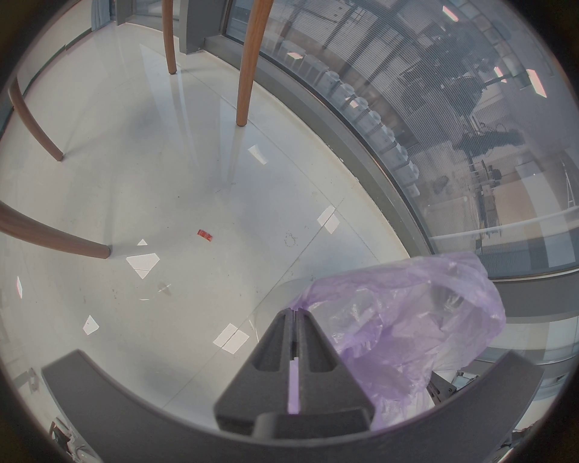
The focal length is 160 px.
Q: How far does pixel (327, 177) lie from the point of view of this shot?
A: 0.41 m
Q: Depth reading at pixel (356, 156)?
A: 0.39 m
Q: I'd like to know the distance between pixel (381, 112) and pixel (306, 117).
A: 0.23 m
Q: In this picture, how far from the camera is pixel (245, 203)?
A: 0.32 m
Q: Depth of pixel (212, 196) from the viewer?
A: 0.30 m
